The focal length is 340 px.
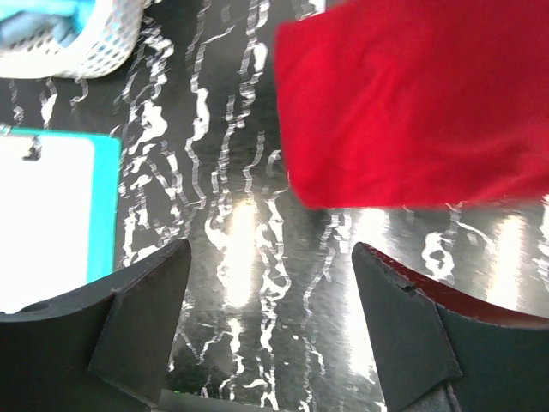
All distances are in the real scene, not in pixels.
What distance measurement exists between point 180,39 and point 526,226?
386 millimetres

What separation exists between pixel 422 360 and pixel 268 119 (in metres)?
0.287

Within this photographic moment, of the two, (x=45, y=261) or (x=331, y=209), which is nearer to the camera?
(x=331, y=209)

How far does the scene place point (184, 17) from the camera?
34.2 centimetres

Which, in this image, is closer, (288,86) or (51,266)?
(288,86)

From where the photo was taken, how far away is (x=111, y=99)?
0.357 metres

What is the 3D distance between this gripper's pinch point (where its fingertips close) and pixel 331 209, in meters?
0.193

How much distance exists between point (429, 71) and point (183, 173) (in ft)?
0.848

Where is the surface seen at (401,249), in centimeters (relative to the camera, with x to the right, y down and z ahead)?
(12.2, 3.9, 32.5)

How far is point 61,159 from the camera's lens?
0.364 m

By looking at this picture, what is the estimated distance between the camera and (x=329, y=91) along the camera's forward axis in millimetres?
320

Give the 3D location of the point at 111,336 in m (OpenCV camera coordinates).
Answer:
(-0.039, 0.031, 0.079)

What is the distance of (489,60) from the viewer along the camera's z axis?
0.973ft

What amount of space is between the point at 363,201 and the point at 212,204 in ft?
0.501

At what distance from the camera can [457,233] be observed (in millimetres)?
317

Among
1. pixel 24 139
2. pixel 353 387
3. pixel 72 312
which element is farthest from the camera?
pixel 24 139

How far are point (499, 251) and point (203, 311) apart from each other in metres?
0.299

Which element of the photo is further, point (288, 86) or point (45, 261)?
point (45, 261)

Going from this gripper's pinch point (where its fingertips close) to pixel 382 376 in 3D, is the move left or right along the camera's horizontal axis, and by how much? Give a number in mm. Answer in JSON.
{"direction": "right", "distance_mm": 38}

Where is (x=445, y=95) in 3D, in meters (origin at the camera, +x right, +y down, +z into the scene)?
(0.155, -0.104, 0.304)

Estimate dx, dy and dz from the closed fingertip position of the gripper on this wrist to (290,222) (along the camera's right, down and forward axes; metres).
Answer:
(0.017, -0.006, 0.189)

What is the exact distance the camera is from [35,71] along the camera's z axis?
0.272 metres

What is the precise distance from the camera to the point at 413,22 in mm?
304

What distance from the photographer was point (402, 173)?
0.316 meters

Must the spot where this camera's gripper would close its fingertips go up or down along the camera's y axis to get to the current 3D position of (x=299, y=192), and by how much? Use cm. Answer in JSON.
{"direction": "up", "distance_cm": 3.6}

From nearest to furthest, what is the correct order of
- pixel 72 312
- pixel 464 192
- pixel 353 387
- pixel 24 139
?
1. pixel 72 312
2. pixel 464 192
3. pixel 353 387
4. pixel 24 139

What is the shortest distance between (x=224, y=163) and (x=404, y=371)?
28.2cm
